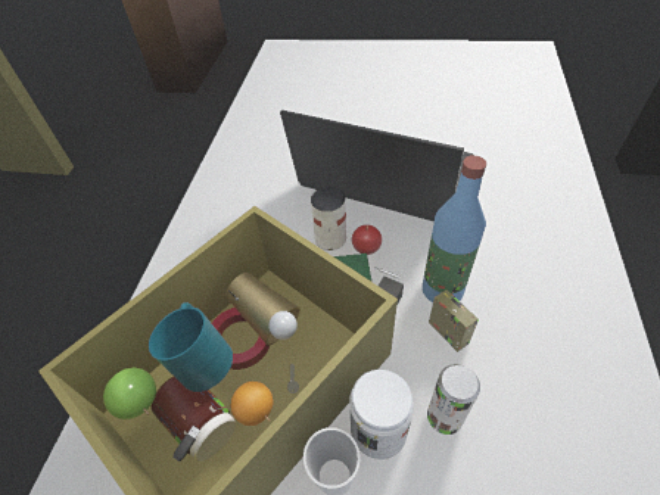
Out of the laptop at [373, 164] and the cup at [332, 460], the one further from the camera is the laptop.
The range from the camera to the spot at [280, 140] is 1.158 m.
In camera coordinates, the jar at [380, 413] has a depth of 0.571 m.
From the viewpoint of this photo, the spot at [404, 367] is 0.748 m away.
The jar at [380, 413] and the cup at [332, 460] are 0.147 m apart.
From the camera's viewpoint, the closer of the spot at [279, 168] and the spot at [398, 369] is the spot at [398, 369].
Relative to the camera, the spot at [106, 475] sits at a depth of 0.658 m.
In this image, the depth of the spot at [153, 301] is roughly 0.676 m.
